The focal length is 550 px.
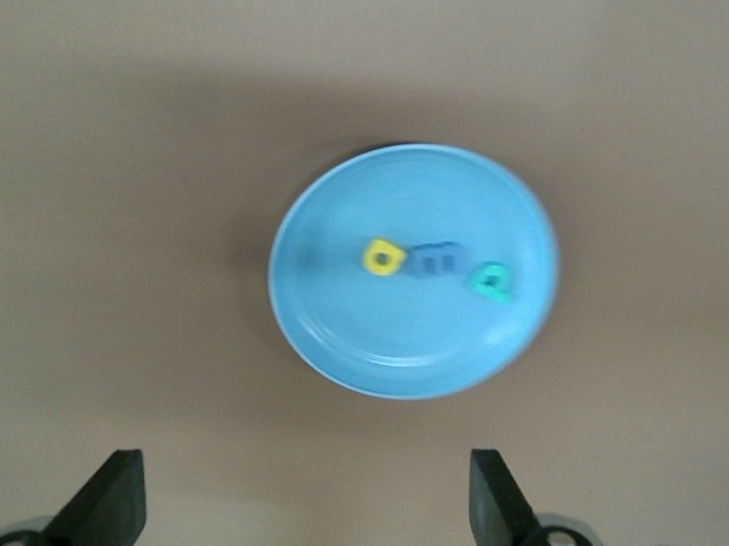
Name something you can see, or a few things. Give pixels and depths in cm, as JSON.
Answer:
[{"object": "blue plate", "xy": [368, 332], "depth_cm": 42.6}]

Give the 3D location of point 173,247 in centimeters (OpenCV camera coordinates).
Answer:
(-13.8, -1.9, 39.3)

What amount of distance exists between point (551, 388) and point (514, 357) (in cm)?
4.7

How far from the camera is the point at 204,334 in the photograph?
425 millimetres

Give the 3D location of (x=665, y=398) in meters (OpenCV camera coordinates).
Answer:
(0.254, 0.106, 0.478)

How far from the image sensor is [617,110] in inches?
14.60

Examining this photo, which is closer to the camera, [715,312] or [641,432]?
[715,312]

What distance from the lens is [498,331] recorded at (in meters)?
0.42

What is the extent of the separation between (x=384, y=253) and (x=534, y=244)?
0.343 ft

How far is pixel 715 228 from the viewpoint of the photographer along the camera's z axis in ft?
1.36

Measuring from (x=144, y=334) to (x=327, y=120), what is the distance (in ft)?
0.71

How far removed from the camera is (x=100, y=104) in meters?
0.35

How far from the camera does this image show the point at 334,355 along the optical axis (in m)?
0.42

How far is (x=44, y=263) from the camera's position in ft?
1.28

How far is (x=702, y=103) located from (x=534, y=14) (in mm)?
133

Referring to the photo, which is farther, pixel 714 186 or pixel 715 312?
pixel 715 312

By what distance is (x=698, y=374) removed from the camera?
0.47 m

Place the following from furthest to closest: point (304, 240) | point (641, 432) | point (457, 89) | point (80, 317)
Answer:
point (641, 432)
point (80, 317)
point (304, 240)
point (457, 89)
